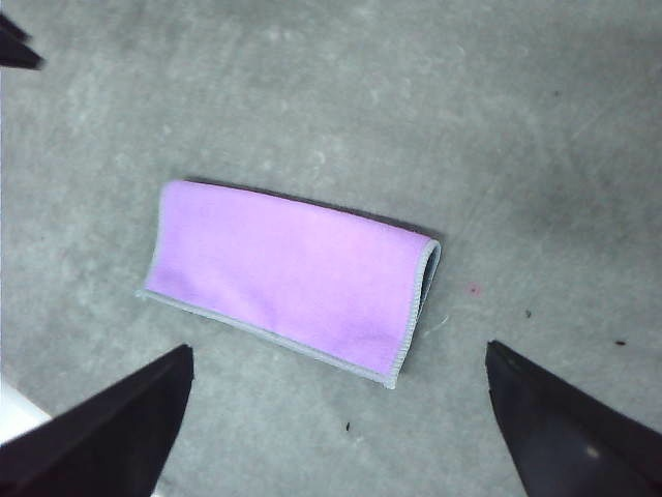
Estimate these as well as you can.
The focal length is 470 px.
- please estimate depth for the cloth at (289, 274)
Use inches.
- 14.7 inches
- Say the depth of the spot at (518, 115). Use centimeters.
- 32.6 centimeters
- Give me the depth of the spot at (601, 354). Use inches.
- 11.2 inches
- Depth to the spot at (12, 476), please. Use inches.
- 2.6 inches
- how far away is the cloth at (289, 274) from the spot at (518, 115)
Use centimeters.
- 20.5 centimeters
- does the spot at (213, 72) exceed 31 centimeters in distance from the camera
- yes
